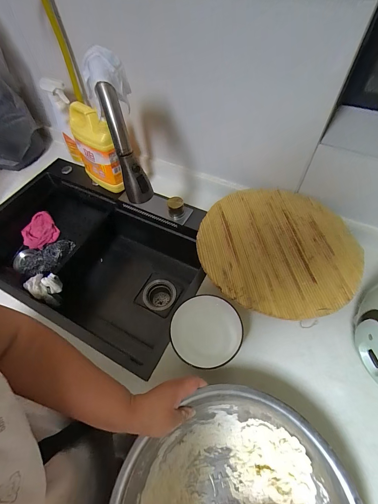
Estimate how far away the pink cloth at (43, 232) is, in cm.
81.7
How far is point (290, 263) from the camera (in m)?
0.537
